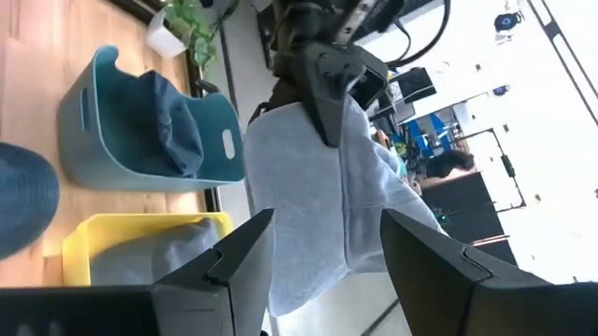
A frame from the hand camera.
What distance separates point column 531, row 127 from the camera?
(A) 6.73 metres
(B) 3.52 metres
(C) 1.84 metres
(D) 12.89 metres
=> B
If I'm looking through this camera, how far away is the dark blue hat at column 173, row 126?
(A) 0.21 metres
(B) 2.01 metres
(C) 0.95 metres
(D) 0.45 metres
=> D
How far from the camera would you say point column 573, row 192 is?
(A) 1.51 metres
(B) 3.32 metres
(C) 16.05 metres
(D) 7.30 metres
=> B
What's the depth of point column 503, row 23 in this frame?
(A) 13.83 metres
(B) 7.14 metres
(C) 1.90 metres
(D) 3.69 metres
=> D
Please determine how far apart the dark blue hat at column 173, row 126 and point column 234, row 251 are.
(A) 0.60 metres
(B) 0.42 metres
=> B
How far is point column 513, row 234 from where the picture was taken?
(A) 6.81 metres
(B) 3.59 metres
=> B
